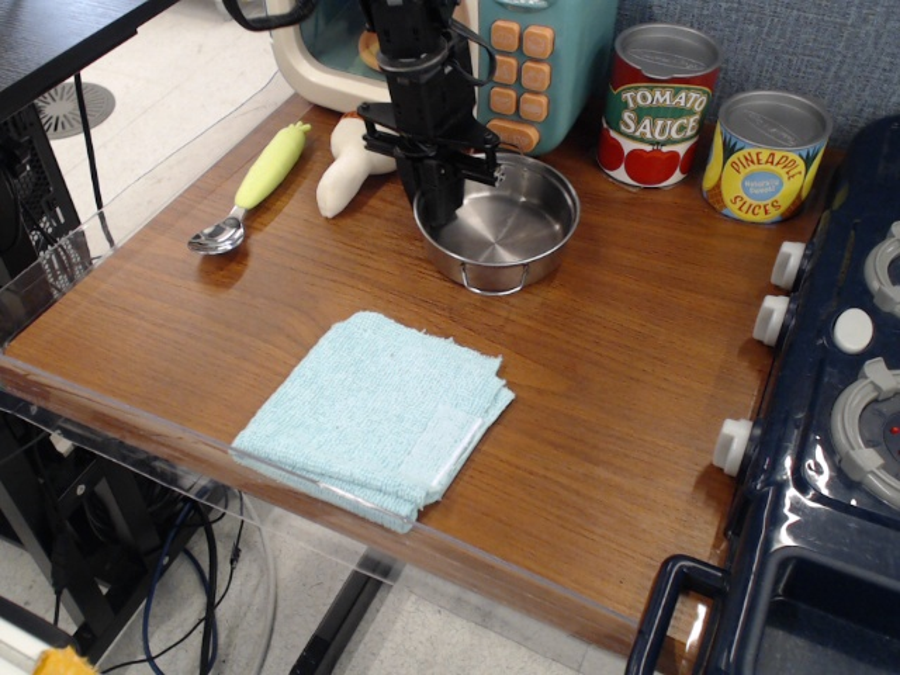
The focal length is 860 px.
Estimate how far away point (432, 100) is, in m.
0.474
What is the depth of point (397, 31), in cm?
45.0
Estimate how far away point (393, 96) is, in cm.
48.4
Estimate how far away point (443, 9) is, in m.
0.445
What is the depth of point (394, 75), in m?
0.473
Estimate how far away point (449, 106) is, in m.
0.489
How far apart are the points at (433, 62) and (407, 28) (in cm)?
2.2
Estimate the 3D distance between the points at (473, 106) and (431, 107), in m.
0.038
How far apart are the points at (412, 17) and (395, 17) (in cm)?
0.9
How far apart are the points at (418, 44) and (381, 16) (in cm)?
2.4
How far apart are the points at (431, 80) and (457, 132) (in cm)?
3.3
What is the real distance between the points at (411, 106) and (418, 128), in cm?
1.4
